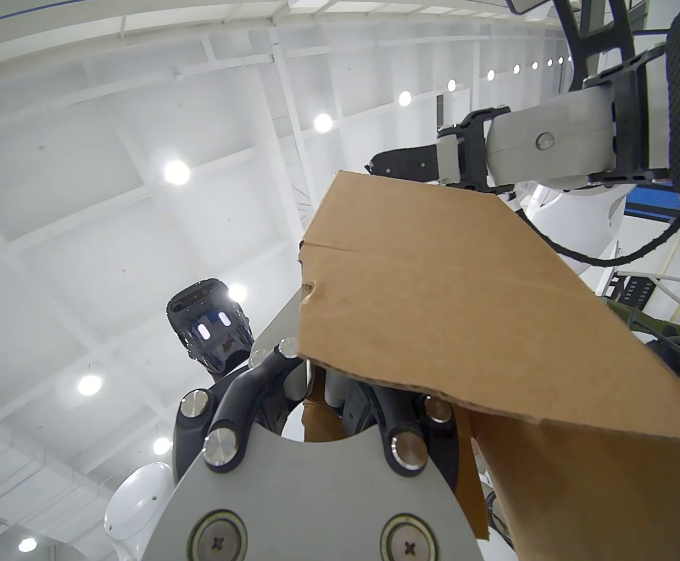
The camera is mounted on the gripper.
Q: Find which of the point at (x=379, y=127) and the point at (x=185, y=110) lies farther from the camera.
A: I think the point at (x=379, y=127).
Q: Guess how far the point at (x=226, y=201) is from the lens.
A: Close to 311 cm.
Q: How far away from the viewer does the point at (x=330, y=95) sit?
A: 330 cm.
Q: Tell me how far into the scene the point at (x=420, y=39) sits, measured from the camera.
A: The point at (x=420, y=39) sits about 344 cm away.
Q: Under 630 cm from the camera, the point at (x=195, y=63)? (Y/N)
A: Y
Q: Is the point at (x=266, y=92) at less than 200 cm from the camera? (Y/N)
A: N
